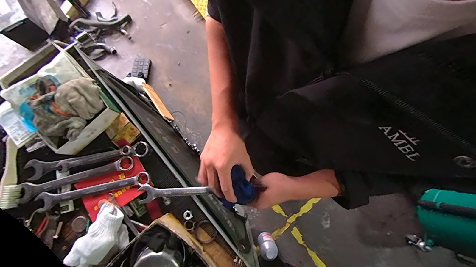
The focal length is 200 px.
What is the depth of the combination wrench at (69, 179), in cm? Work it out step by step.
Edges: (24, 193), (132, 158)
Physical span parallel to the image plane ≈ 24.6 cm
Span in pixels = √((132 - 24)² + (193 - 158)²) = 114 px
Depth = focal length · physical span / span in pixels = 200 · 24.6 / 114 = 43.2 cm
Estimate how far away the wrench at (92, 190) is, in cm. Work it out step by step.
Edges: (35, 211), (150, 179)
Physical span parallel to the image plane ≈ 25.3 cm
Span in pixels = √((150 - 35)² + (211 - 179)²) = 119 px
Depth = focal length · physical span / span in pixels = 200 · 25.3 / 119 = 42.5 cm
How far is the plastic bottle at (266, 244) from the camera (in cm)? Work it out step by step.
Edges: (264, 231), (271, 260)
Physical span parallel to the image plane ≈ 17.5 cm
Span in pixels = √((271 - 264)² + (260 - 231)²) = 30 px
Depth = focal length · physical span / span in pixels = 200 · 17.5 / 30 = 116.7 cm
